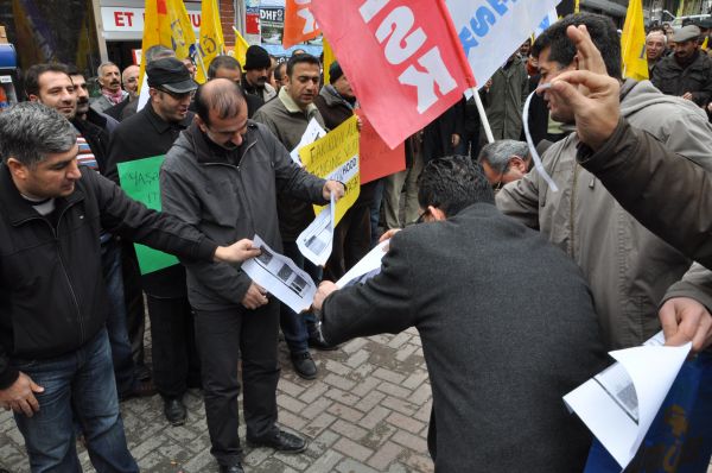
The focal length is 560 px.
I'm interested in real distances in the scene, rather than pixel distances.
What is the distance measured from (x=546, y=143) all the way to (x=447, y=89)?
121cm

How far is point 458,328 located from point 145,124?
2.45 meters

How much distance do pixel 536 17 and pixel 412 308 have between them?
1.87 meters

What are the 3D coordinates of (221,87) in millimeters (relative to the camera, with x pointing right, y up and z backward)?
(-617, 683, -2559)

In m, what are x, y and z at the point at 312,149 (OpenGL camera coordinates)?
(-0.27, 0.55, -3.53)

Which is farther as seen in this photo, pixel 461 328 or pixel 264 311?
pixel 264 311

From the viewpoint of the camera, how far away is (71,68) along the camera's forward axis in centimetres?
427

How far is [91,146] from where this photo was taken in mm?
3508

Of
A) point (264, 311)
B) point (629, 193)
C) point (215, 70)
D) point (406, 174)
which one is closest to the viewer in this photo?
point (629, 193)

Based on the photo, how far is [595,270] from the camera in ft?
6.32

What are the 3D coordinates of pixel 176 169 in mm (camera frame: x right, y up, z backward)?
(-847, 316, -2629)

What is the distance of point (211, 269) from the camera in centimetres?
268

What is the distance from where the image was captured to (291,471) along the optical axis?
3.09m

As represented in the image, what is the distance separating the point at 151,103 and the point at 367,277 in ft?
6.58

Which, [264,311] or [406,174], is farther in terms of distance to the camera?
[406,174]

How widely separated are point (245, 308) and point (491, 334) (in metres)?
1.59

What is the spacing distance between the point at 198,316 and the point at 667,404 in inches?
82.4

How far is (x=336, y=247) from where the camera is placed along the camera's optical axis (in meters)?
4.70

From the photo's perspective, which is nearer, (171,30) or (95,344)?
(95,344)

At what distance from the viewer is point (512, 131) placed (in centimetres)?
757

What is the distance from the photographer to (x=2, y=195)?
2.10m

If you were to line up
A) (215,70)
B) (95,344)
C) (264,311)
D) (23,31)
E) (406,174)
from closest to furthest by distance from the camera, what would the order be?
(95,344) → (264,311) → (215,70) → (406,174) → (23,31)

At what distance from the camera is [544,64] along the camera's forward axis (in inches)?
83.8
